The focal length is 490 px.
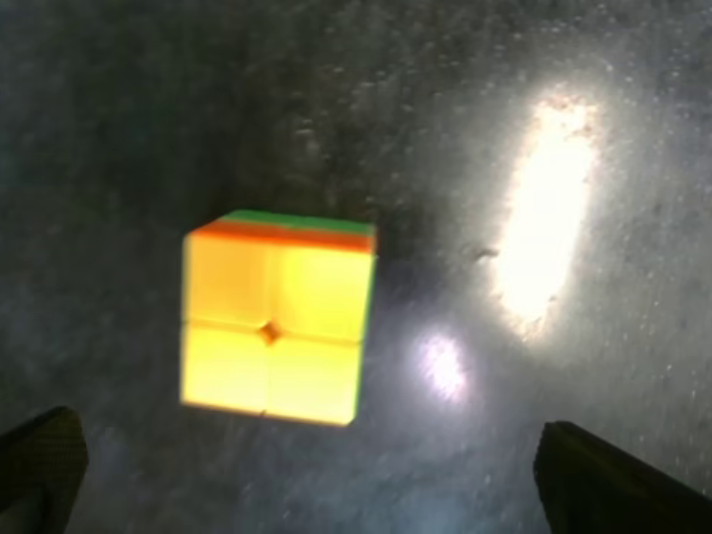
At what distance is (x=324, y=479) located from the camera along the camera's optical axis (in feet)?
0.665

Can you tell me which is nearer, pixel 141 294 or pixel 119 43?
pixel 119 43

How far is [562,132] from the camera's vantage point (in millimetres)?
168

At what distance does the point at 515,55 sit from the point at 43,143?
17.2 centimetres

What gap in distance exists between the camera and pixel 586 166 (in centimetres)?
17.0

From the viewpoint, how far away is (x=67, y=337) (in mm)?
193

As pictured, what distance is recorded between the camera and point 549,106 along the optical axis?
166mm

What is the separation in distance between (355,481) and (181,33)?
18.5 centimetres

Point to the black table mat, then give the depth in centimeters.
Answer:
(24, 178), 17.9 centimeters

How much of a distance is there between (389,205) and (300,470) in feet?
0.383

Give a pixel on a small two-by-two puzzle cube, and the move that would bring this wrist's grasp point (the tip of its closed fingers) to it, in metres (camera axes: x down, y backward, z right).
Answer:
(276, 318), offset (-0.017, -0.037, -0.015)

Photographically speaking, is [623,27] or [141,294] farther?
[141,294]

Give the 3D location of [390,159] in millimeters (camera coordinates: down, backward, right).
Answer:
(-38, -172, 12)

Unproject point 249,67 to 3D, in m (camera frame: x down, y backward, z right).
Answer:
(-0.070, -0.167, -0.037)

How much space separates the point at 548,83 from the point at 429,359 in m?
0.104

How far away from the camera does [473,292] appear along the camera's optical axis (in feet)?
0.596

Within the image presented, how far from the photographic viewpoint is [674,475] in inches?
7.64

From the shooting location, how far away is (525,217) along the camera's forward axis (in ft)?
0.573
